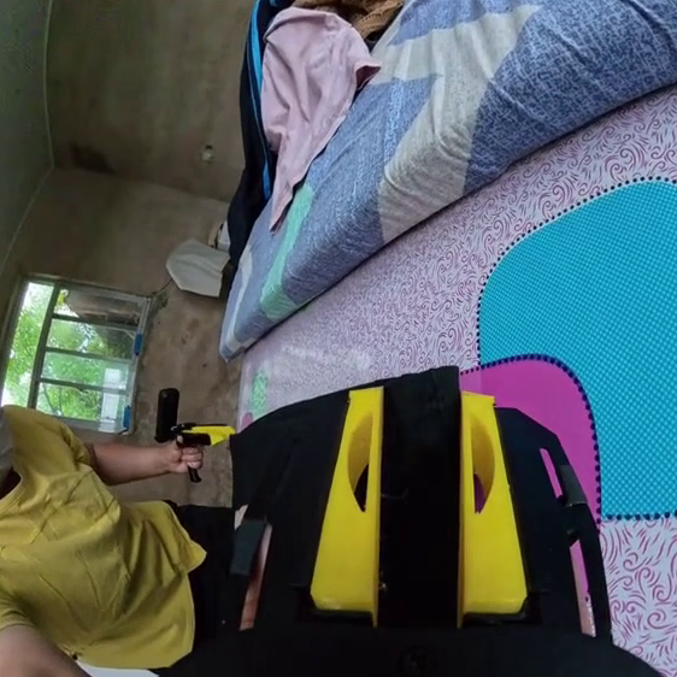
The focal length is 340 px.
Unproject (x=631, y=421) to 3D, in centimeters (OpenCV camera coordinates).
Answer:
(8.7, 2.2, 7.4)

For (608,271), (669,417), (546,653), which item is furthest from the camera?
(608,271)

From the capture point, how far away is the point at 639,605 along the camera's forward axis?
0.166 ft

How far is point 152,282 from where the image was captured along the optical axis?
323.9 centimetres

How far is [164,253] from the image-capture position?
3267 millimetres

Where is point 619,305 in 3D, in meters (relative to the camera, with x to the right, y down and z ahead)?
(0.090, -0.015, 0.086)

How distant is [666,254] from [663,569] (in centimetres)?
9.9

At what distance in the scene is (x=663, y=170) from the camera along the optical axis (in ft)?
0.25

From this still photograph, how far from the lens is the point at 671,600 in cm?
4.3

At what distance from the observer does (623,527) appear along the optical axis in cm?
6.6

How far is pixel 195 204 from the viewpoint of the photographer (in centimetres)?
335.4

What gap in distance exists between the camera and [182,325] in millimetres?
3299

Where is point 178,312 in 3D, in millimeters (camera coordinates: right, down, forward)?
(-1598, -295, 3297)

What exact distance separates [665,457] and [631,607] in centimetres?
4.9

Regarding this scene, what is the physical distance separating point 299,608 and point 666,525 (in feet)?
0.33

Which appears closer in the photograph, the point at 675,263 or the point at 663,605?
the point at 663,605

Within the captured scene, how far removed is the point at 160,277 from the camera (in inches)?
128.47

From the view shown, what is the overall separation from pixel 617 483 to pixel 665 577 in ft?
0.11

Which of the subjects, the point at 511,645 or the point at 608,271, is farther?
the point at 608,271

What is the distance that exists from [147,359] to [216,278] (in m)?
1.08

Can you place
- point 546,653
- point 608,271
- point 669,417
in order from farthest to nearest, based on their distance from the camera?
1. point 608,271
2. point 669,417
3. point 546,653

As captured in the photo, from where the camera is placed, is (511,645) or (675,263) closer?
(511,645)
